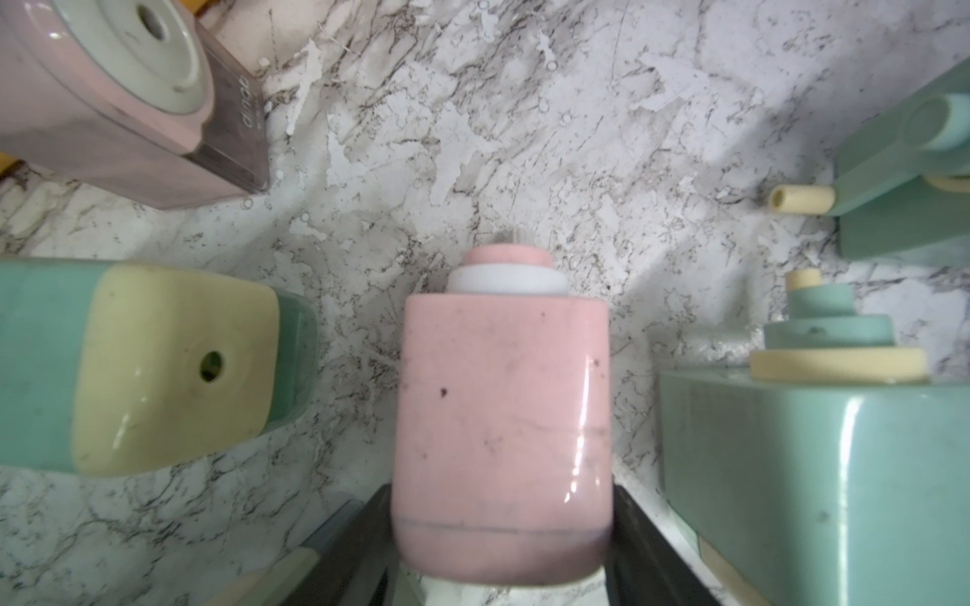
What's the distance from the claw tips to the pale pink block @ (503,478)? Approximately 28 mm.
